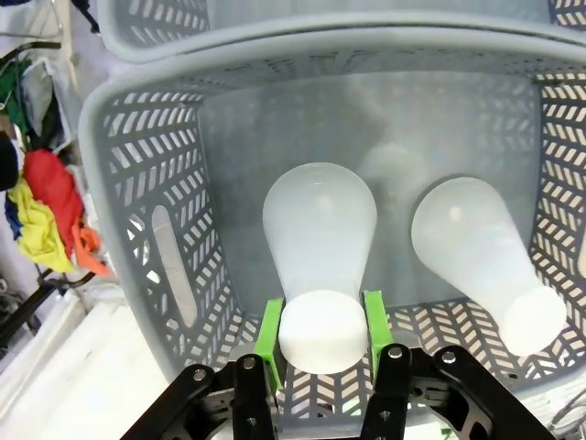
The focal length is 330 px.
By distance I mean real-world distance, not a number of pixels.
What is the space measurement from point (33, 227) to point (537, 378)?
4.799 feet

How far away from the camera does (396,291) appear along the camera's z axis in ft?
0.942

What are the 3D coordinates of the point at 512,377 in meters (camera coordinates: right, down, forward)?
(0.163, 0.114, 0.193)

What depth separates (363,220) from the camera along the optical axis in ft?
0.632

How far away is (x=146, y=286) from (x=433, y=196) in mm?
208

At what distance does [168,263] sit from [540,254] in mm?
306

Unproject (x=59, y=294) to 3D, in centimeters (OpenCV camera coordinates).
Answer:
(-128.2, 37.8, 147.1)

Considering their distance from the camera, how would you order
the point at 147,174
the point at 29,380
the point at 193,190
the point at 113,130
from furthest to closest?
the point at 29,380 → the point at 193,190 → the point at 147,174 → the point at 113,130

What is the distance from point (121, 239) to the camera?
0.148m

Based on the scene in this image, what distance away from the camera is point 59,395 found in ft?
2.954

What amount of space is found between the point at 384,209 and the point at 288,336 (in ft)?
0.534

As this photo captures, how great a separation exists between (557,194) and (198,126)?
29.5 cm

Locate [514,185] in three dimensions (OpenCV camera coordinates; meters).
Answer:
(0.187, -0.034, 0.239)

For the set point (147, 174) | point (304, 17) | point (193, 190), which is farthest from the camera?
point (193, 190)

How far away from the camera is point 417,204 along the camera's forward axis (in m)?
0.253

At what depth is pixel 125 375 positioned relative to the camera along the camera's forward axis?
119.7 centimetres

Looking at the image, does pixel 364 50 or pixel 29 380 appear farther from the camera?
pixel 29 380

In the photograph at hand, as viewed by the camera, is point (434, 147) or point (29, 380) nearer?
point (434, 147)

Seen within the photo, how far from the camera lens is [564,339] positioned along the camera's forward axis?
0.641 ft

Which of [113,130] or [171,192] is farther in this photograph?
[171,192]

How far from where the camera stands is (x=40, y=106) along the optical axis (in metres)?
0.930

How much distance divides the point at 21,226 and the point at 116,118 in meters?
1.375

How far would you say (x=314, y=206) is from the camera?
0.609ft
